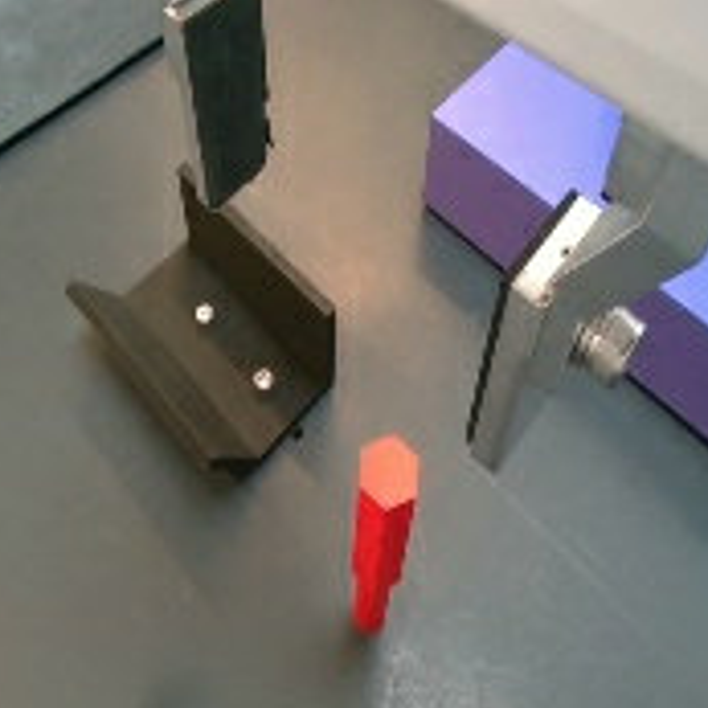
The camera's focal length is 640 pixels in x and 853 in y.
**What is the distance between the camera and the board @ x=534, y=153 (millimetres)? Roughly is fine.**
372

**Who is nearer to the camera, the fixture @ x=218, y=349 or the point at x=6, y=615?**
point at x=6, y=615

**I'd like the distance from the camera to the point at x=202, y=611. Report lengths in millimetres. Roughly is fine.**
293

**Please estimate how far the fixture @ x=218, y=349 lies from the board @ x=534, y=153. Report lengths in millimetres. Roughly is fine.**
196

